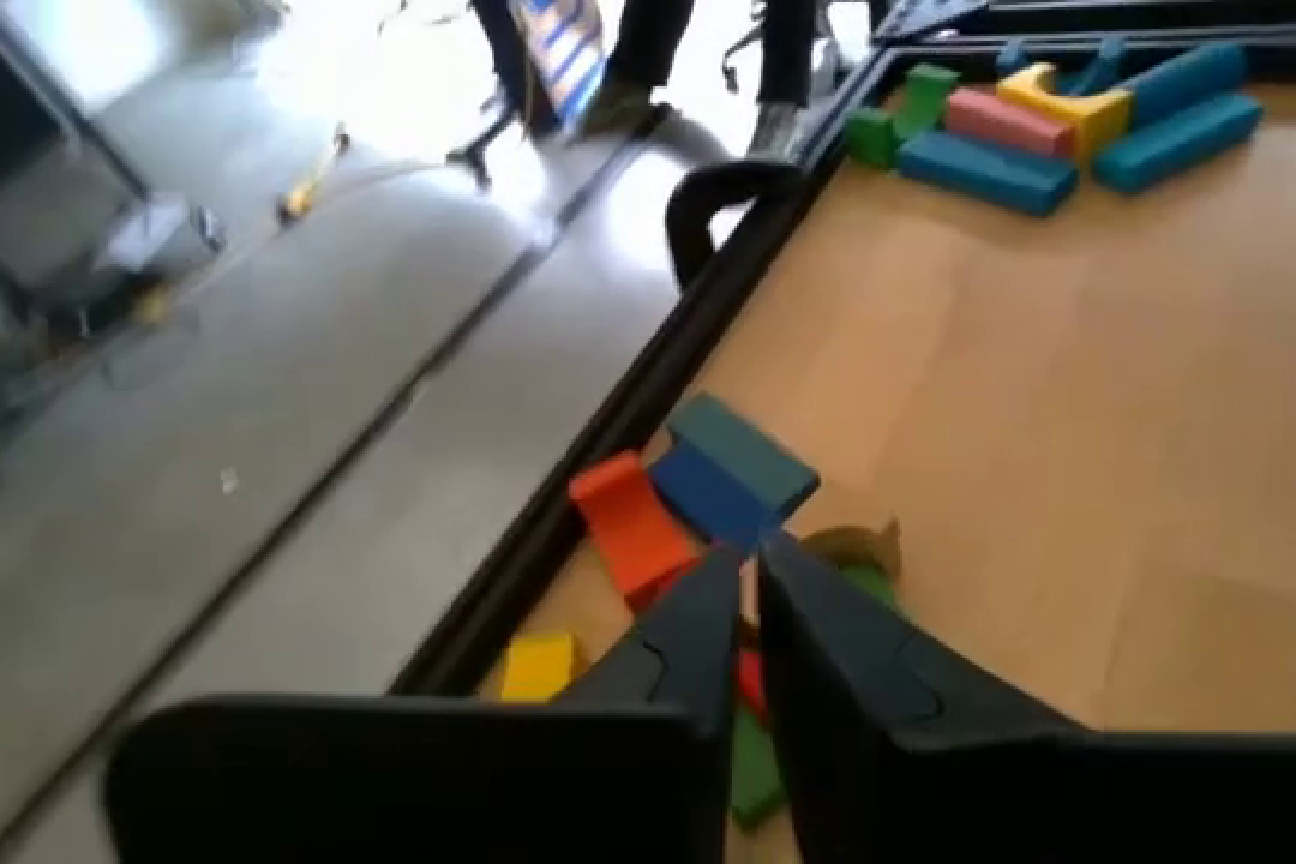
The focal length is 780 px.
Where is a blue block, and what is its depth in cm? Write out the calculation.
Position in the image: (1023, 181)
Opposite edges: (898, 152), (1068, 192)
Span in the image = √((1068 - 898)² + (192 - 152)²) = 175 px
Physical span ≈ 9.3 cm
Depth = focal length · physical span / span in the image = 780 · 9.3 / 175 = 41.5 cm
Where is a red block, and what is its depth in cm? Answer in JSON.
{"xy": [982, 118], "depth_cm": 41.6}
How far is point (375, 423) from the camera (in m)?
1.92
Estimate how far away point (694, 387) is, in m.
0.37
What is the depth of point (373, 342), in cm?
215.7
